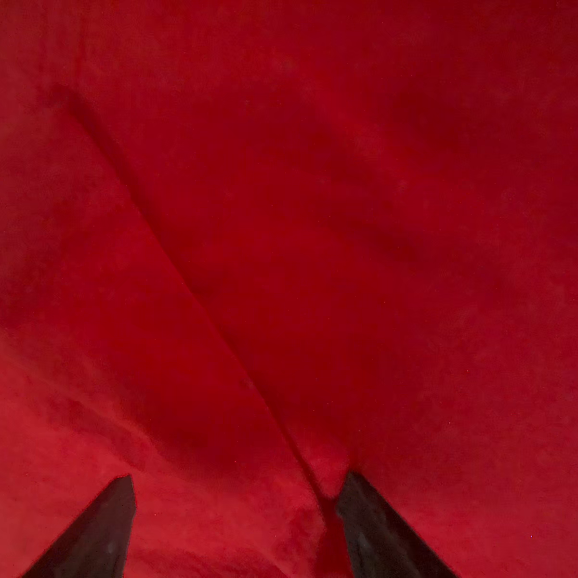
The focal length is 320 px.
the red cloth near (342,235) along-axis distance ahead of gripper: 1.1 centimetres
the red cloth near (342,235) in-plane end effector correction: right by 2.4 centimetres and up by 6.8 centimetres
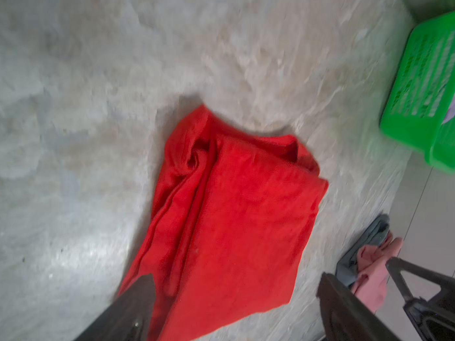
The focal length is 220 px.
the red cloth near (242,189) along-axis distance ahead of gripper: 13.0 centimetres
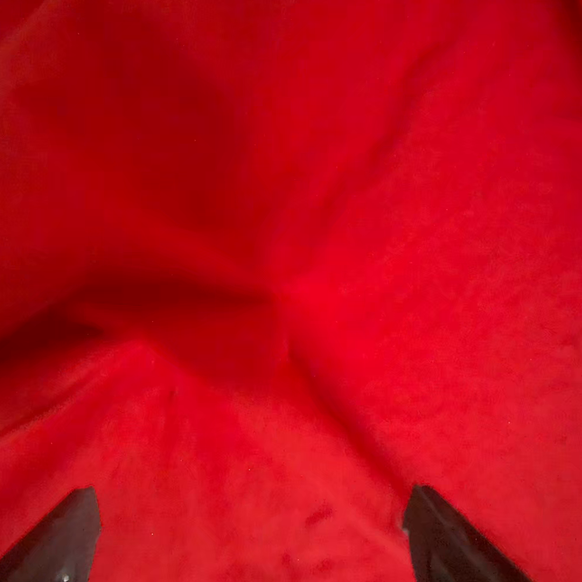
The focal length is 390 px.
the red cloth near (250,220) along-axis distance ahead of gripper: 6.7 centimetres
